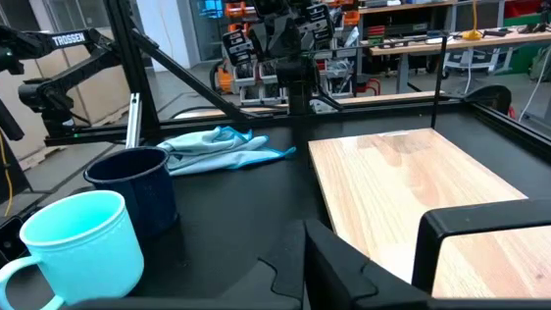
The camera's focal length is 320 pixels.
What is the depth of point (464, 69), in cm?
331.0
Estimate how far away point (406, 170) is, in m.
0.39
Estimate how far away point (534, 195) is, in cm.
39.6
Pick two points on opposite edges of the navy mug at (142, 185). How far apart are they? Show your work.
True size ~ 11.7 cm
Opposite edges: (115, 153), (173, 221)
Apparent size = sqrt((173 - 115)**2 + (221 - 153)**2) = 89 px
